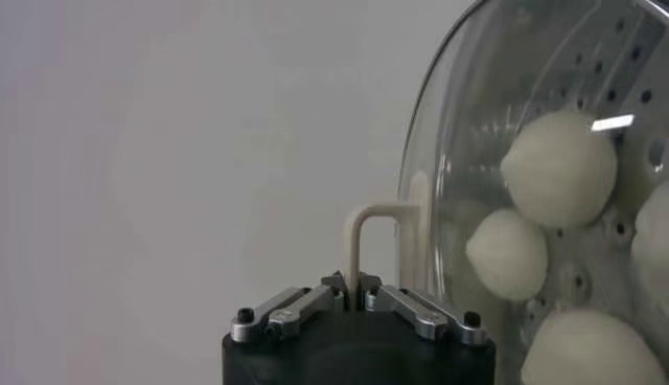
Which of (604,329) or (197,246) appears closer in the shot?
(604,329)

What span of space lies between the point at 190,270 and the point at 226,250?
6.3 cm

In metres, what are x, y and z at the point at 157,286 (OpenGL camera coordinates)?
(-0.274, -0.141, -0.523)

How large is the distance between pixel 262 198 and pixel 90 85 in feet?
1.003

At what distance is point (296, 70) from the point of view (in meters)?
0.505

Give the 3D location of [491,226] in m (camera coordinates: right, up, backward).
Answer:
(0.133, -0.028, -0.292)

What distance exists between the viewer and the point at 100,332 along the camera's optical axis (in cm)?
52.3

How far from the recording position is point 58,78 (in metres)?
0.503

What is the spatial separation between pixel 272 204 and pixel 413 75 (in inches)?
11.27

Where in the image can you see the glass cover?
[470,136]

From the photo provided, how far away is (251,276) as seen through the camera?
0.524 m

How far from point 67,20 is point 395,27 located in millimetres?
482

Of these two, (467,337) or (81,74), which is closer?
(467,337)

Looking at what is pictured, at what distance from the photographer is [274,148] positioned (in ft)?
1.682

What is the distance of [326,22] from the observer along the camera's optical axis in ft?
1.647

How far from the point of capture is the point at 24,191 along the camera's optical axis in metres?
0.510

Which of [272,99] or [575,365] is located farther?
[272,99]

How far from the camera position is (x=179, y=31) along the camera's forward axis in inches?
19.84
